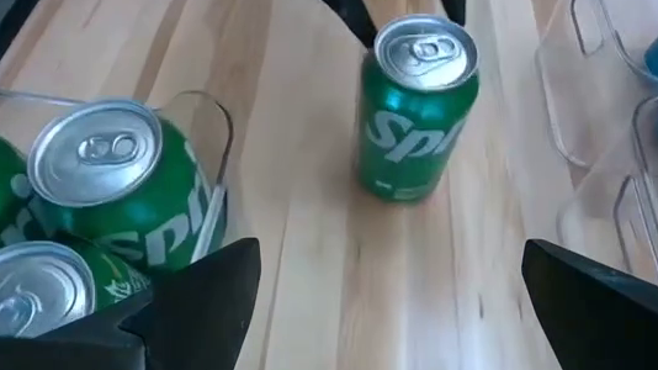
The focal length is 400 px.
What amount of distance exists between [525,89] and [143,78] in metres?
0.34

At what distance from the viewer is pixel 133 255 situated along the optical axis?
181 mm

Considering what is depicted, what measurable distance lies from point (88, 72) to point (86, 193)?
25.7cm

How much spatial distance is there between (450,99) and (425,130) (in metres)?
0.02

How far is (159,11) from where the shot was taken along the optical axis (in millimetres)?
408

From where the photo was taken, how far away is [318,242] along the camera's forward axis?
0.29 m

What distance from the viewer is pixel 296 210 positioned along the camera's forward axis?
0.30m

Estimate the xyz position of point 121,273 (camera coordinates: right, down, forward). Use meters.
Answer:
(-0.081, 0.034, 0.160)

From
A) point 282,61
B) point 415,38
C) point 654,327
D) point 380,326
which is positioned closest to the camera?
point 654,327

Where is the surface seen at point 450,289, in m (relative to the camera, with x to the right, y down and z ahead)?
(0.083, 0.071, 0.268)

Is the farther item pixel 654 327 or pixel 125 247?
pixel 125 247

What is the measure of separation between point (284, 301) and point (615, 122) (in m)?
0.32

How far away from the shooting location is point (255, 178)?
0.31m

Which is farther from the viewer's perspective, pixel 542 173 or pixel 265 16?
pixel 265 16

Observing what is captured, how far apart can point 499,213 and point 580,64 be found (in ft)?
0.63

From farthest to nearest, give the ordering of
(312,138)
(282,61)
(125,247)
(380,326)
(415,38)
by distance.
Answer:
1. (282,61)
2. (312,138)
3. (380,326)
4. (415,38)
5. (125,247)

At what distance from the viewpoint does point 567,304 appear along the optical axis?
0.08m

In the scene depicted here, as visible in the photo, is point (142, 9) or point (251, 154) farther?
point (142, 9)

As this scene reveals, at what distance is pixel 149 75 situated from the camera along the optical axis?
0.37 m

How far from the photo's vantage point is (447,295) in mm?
266

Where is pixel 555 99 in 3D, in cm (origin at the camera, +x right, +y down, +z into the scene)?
(20.5, -7.7, 34.8)

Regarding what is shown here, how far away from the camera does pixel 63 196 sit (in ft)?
0.54

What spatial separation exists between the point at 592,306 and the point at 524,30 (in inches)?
15.39
